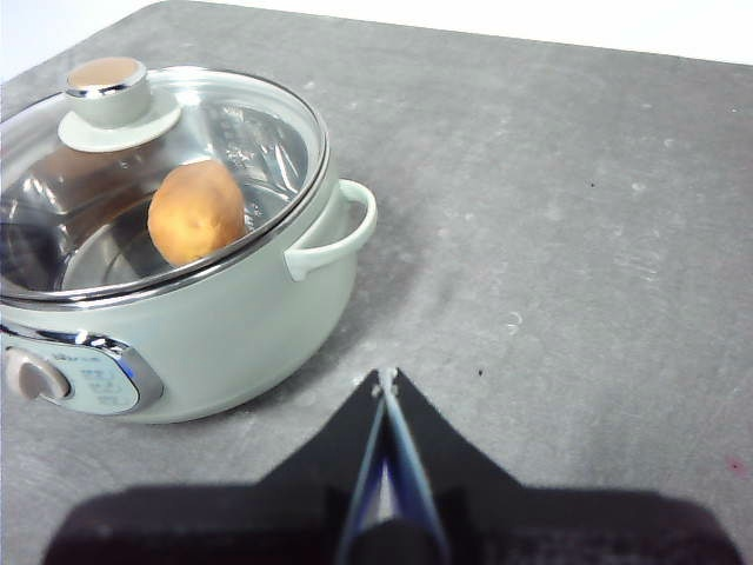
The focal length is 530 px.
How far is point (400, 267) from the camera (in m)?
0.449
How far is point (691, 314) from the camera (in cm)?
39.1
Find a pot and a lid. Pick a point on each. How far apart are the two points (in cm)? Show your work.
Pot: at (115, 332), depth ≈ 27.6 cm
Lid: at (68, 144), depth ≈ 30.1 cm
Difference in the image plane ≈ 11.1 cm
Depth difference = 30.1 - 27.6 = 2.5 cm
Total distance = √(difference in the image plane² + depth difference²) = √(11.1² + 2.5²) = 11.4 cm
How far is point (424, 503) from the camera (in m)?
0.081
